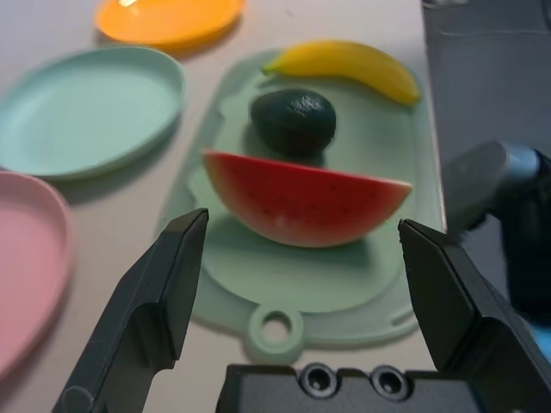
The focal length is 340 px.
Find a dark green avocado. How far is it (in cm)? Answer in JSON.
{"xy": [294, 120], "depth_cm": 26.7}
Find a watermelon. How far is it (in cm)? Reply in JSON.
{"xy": [299, 206], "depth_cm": 21.1}
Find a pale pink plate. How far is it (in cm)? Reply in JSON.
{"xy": [37, 243], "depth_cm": 26.3}
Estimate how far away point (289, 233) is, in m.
0.224
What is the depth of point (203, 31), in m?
0.417
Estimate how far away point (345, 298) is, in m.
0.220
